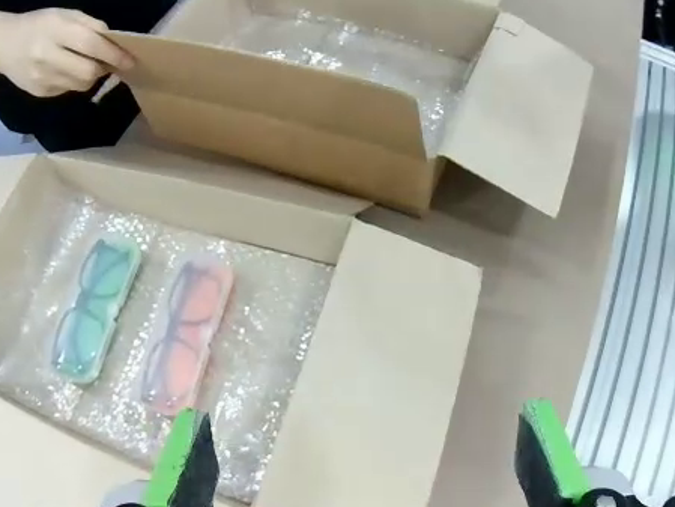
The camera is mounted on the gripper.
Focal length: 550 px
what depth is pixel x=357, y=194 at
Answer in a sentence. Pixel x=357, y=194 lies at roughly 57.6 cm from the camera.
what depth is pixel x=638, y=450 at
Answer in a sentence. Pixel x=638, y=450 lies at roughly 56.5 cm from the camera.
what depth is pixel x=83, y=294 at
Answer in a sentence. Pixel x=83, y=294 lies at roughly 51.6 cm from the camera.
